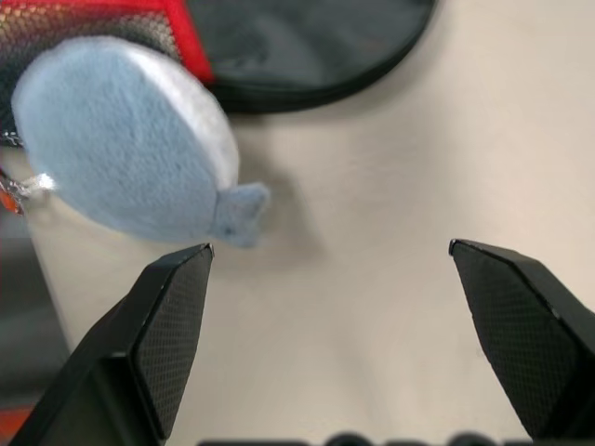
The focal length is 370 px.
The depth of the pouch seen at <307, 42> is 21.9 cm.
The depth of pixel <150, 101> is 12.6 cm.
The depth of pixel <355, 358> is 17.3 cm.
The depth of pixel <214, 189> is 13.6 cm.
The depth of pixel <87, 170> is 13.2 cm.
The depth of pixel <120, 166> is 13.0 cm.
